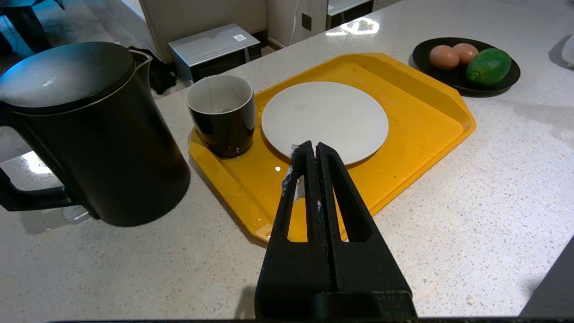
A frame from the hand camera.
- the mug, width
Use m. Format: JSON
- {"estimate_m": 0.08}
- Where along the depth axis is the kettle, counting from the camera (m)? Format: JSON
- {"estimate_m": 0.27}
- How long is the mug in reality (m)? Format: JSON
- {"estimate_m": 0.12}
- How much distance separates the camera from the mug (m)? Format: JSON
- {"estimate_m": 0.37}
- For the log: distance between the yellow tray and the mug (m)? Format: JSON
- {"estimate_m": 0.34}
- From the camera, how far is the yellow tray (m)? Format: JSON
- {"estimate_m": 0.50}
